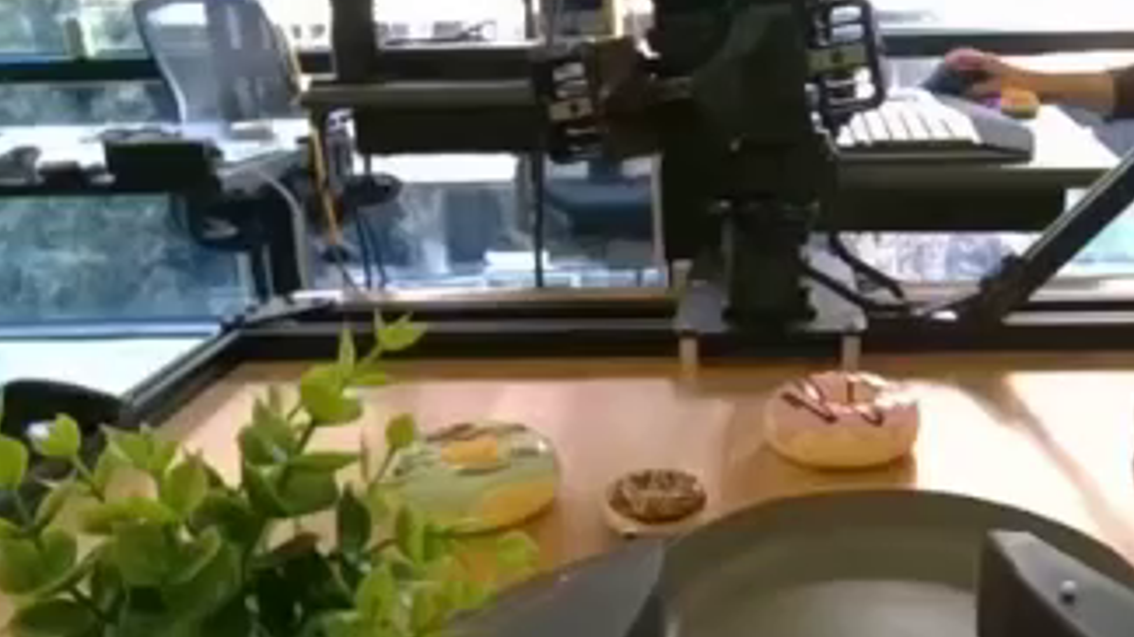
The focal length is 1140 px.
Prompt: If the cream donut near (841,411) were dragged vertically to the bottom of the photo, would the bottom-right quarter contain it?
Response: Yes

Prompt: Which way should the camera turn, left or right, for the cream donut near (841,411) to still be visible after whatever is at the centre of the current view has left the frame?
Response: Right

